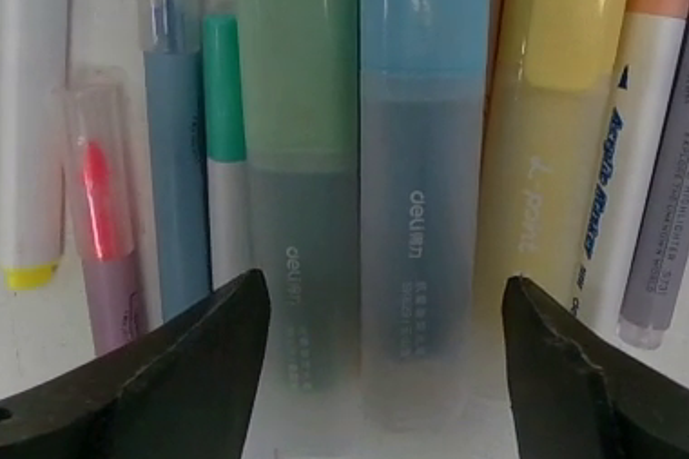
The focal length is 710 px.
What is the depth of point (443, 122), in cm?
13.3
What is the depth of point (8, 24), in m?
0.147
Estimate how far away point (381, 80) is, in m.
0.130
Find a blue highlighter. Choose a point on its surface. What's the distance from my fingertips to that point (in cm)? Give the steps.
Where the fingertips would meet: at (383, 293), depth ≈ 14.9 cm
Blue highlighter: at (423, 113), depth ≈ 13.2 cm
Forward = object depth - fingertip depth = 13.2 - 14.9 = -1.7 cm
Right of the fingertips ≈ 0.8 cm
Down from the fingertips ≈ -3.5 cm
Straight-line distance = √(forward² + right² + down²) = √((-1.7)² + 0.8² + (-3.5)²) = 4.0 cm
